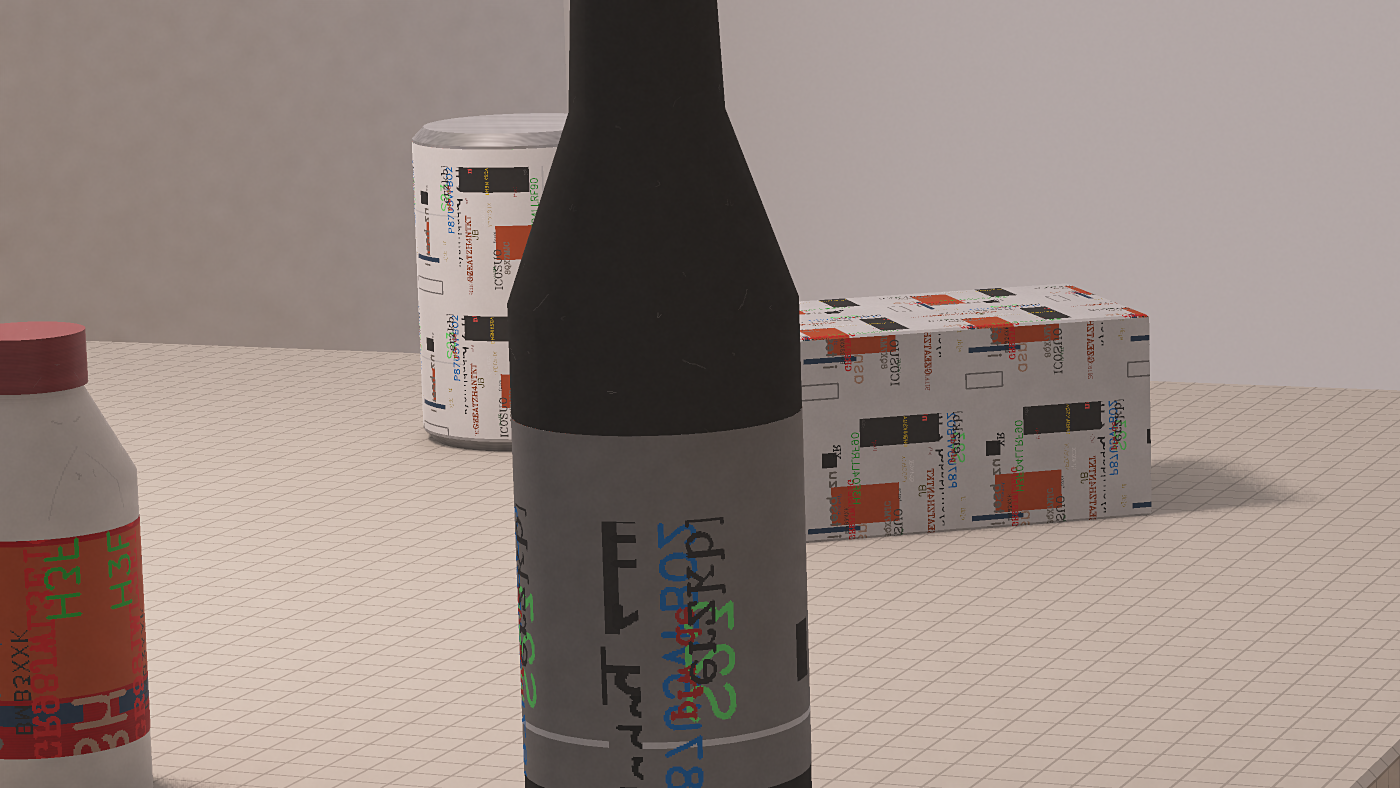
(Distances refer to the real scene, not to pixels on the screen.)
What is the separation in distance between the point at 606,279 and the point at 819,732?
259 mm

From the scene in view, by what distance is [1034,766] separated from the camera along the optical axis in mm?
1063

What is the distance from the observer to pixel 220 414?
1.603 m

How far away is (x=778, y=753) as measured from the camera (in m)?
0.895

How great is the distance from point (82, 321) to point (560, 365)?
4.671 meters

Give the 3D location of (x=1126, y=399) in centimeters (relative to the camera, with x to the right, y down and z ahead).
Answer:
(13.2, 0.2, 135.7)

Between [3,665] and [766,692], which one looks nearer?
[766,692]

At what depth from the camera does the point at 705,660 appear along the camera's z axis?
882 millimetres

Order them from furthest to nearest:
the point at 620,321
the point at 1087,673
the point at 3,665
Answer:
the point at 1087,673 > the point at 3,665 > the point at 620,321

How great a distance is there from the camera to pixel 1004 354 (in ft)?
4.413

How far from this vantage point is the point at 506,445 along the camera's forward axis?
1.507 meters

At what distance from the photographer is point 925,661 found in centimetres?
117.7

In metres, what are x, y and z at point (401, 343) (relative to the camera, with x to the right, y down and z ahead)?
(-0.413, -0.070, 6.064)

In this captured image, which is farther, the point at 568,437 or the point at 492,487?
the point at 492,487

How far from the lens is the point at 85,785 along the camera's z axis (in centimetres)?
104.3

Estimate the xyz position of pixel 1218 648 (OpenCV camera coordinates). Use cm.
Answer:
(14.0, 6.9, 118.2)

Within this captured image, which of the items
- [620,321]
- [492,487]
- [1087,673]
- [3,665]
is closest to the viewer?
[620,321]

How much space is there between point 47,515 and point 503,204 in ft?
1.570

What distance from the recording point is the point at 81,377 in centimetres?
104.4

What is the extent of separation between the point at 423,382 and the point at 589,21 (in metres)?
0.658

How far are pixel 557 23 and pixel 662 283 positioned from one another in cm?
549.4

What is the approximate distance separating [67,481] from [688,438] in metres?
0.216
